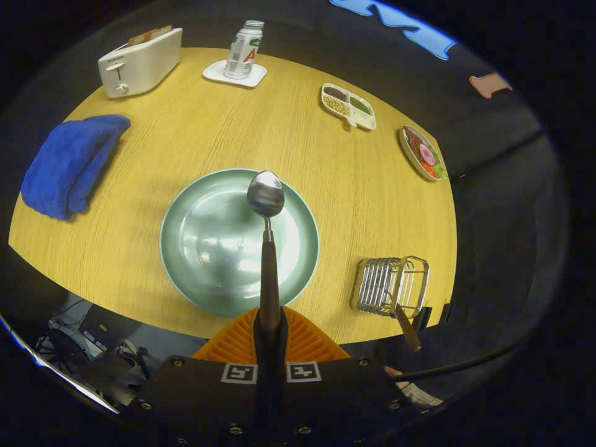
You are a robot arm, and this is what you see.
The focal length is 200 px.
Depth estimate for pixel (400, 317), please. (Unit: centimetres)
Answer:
19.9 cm
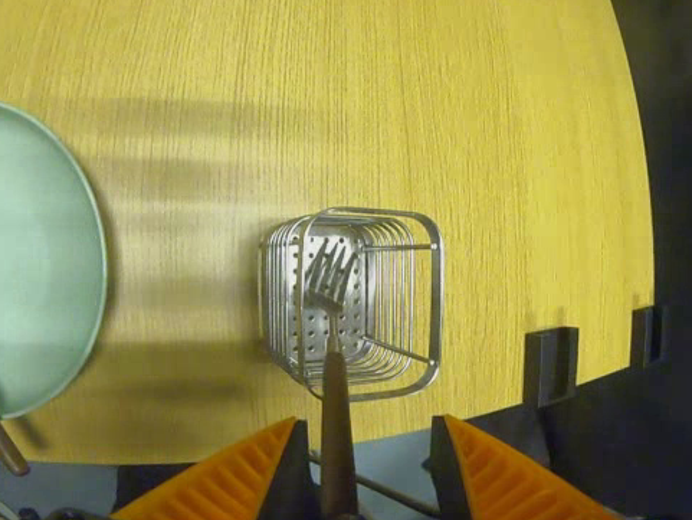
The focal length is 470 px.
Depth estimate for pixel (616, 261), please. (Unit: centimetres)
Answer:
45.6 cm
